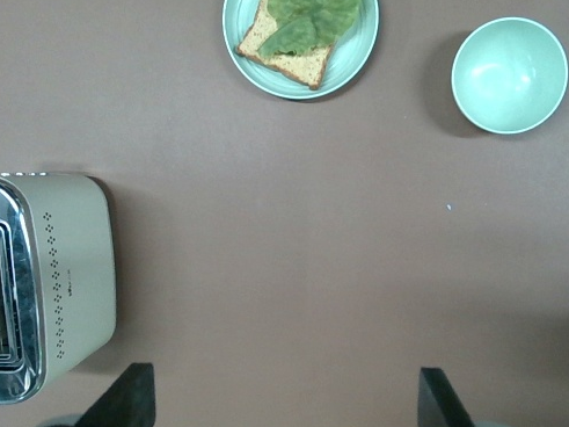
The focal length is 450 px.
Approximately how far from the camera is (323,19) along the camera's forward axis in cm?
55.7

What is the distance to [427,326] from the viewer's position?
0.60 m

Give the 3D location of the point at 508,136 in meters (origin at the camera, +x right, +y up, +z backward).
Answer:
(0.292, 0.101, -0.567)

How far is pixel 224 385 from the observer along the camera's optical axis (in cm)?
65.4

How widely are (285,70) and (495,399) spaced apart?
0.53m

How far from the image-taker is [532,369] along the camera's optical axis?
590 mm

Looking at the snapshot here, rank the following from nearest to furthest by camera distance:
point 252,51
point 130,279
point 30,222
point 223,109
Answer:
point 30,222
point 252,51
point 223,109
point 130,279

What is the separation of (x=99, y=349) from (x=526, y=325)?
611mm

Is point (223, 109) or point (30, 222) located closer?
point (30, 222)

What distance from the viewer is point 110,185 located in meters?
0.65

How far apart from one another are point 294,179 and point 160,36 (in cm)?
26.3

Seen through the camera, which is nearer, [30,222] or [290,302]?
[30,222]

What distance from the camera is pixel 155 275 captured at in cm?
65.2

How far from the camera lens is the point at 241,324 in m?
0.64

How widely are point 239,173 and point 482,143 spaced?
32.7 centimetres

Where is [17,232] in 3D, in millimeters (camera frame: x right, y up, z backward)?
(-276, -20, -482)

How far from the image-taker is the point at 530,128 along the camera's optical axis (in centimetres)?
51.6

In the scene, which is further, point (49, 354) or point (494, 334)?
point (494, 334)

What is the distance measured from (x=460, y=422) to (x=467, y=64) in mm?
524

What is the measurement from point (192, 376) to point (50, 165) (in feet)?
1.19

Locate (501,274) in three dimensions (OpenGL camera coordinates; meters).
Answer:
(0.293, -0.082, -0.585)

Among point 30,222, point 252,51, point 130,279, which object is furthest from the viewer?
point 130,279

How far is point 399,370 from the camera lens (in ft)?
2.02
